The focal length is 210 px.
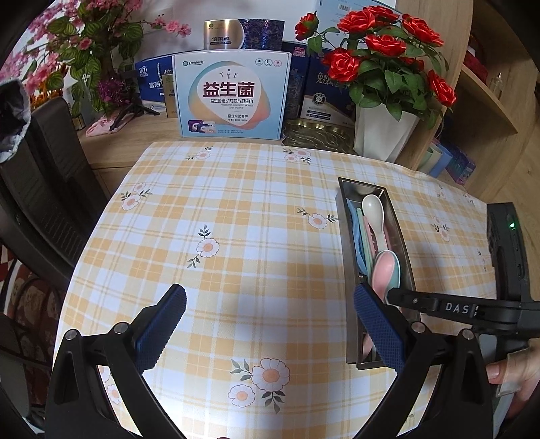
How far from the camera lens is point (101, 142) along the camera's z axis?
492 mm

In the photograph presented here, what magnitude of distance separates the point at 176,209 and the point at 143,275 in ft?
0.39

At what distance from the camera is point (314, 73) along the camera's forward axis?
0.50m

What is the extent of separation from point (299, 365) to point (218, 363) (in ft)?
0.29

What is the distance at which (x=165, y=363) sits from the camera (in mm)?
170

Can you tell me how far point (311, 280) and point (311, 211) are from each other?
12.0cm

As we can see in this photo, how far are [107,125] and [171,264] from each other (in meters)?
0.70

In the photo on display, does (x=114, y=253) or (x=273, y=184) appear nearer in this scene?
(x=114, y=253)

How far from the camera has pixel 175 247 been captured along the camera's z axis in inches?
10.38

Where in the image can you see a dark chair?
[51,189]

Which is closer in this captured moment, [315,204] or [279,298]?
[279,298]

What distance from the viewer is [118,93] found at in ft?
1.58

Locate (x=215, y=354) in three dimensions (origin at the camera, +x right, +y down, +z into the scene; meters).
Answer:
(-0.057, 0.139, 0.186)

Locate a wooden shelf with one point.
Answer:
[489,101]

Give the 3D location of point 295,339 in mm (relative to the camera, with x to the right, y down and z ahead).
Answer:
(29, 127, 204)

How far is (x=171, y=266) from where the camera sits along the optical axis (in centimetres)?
24.5

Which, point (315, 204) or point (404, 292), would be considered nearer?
point (404, 292)

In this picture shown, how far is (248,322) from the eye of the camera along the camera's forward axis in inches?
8.38

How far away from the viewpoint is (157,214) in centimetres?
29.4
